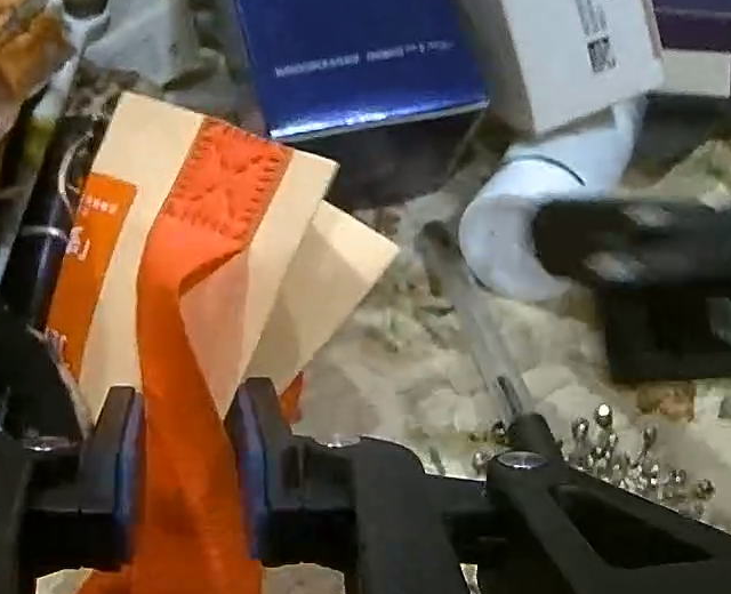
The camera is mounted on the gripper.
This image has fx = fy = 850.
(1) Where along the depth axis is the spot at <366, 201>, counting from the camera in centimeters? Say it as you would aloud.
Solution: Twenty-six centimetres
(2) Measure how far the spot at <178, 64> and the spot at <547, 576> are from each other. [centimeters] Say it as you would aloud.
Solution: Twenty-seven centimetres
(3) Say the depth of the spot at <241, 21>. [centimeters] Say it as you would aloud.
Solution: Twenty-two centimetres
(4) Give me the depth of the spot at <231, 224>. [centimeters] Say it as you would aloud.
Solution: Seventeen centimetres
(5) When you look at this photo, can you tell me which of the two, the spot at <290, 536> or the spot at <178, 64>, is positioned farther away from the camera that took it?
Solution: The spot at <178, 64>
